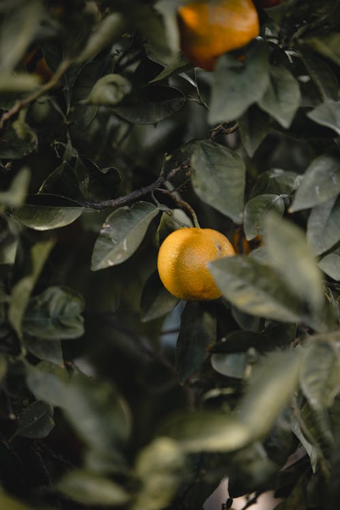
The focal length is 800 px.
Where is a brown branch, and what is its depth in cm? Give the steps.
Pixel: (136, 192)
Opposite edges: (91, 208), (188, 164)
Size in pixels = √((188 − 91)² + (208 − 164)²) = 107 px
Real size ≈ 10.0 cm
Distance = focal length × real size ÷ size in pixels = 800 × 10.0 ÷ 107 = 74.8 cm
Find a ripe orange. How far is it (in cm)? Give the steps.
Pixel: (192, 262)
Opposite edges: (179, 298), (204, 228)
Size in pixels = √((204 − 179)² + (298 − 228)²) = 74 px
Real size ≈ 6.7 cm
Distance = focal length × real size ÷ size in pixels = 800 × 6.7 ÷ 74 = 72.4 cm
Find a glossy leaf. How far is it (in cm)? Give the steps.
Pixel: (239, 83)
Opposite edges: (213, 123), (264, 44)
Size in pixels = √((264 − 213)² + (123 − 44)²) = 94 px
Real size ≈ 7.4 cm
Distance = focal length × real size ÷ size in pixels = 800 × 7.4 ÷ 94 = 63.0 cm
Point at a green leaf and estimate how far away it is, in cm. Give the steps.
Pixel: (27, 285)
Opposite edges: (11, 325), (45, 241)
Size in pixels = √((45 − 11)² + (325 − 241)²) = 91 px
Real size ≈ 7.0 cm
Distance = focal length × real size ÷ size in pixels = 800 × 7.0 ÷ 91 = 61.5 cm
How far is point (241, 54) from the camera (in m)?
0.654
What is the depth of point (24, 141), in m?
0.685
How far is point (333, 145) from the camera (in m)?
0.699
